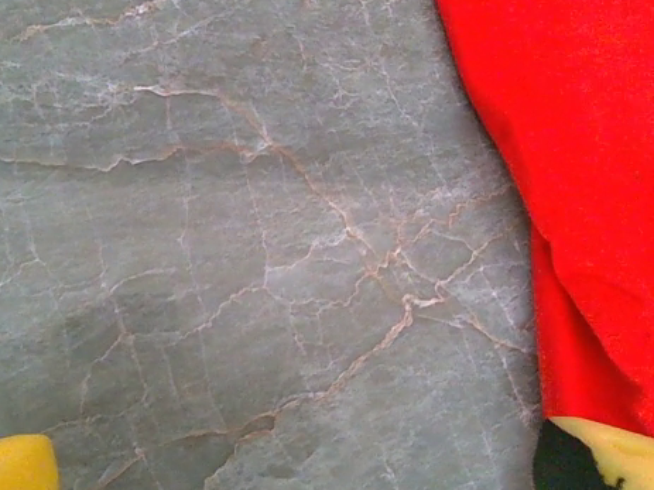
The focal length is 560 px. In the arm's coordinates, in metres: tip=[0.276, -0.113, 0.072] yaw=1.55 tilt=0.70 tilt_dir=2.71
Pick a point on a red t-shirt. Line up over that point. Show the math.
Red t-shirt: pixel (605, 115)
Where the gripper would land: (224, 409)
Offset right in the picture ≈ 0.129 m
Offset up in the picture ≈ 0.095 m
Picture right, in the arm's axes = (cos(yaw), sin(yaw)) = (cos(1.55), sin(1.55)) = (0.021, 1.000)
Picture up, in the arm's axes = (-sin(yaw), cos(yaw)) = (-1.000, 0.021)
Move = offset right · picture right + offset up · picture up = 0.129 · (0.021, 1.000) + 0.095 · (-1.000, 0.021) = (-0.092, 0.131) m
New position = tip + move = (0.276, -0.113) + (-0.092, 0.131) = (0.184, 0.018) m
Distance to move = √((-0.092)² + 0.131²) = 0.160 m
Lined up before moving (within 0.02 m)? 0.160 ≥ 0.02, so no
